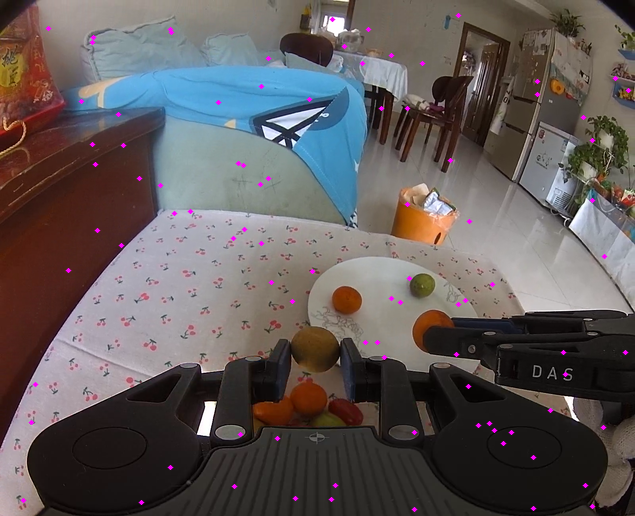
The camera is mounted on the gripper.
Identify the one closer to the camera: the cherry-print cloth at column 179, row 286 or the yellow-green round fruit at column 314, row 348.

The yellow-green round fruit.

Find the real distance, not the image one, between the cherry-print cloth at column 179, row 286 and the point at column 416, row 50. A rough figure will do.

4.80 meters.

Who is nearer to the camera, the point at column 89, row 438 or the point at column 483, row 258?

The point at column 89, row 438.

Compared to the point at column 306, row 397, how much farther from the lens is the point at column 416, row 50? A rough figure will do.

3.10 meters.

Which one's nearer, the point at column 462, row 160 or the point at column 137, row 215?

The point at column 137, row 215.

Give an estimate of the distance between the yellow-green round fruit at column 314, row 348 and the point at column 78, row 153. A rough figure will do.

0.30 meters.

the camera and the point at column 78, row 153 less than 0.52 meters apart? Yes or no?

Yes.

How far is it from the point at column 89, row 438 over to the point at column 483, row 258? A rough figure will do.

0.55 meters.

